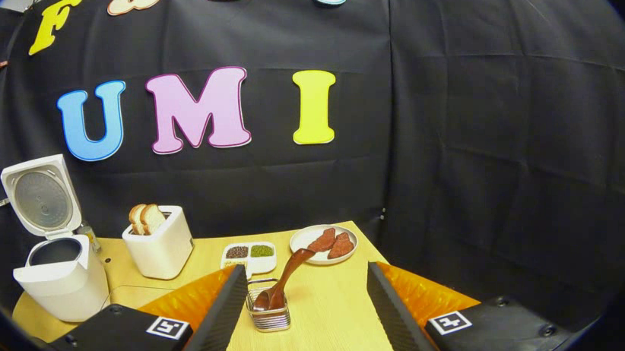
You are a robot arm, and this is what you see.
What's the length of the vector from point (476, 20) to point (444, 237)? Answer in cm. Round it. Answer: 93 cm
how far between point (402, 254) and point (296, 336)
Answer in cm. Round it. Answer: 79 cm
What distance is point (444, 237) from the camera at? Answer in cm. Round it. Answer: 83 cm
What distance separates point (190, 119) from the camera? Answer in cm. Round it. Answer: 74 cm
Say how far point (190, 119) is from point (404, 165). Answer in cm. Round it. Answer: 86 cm
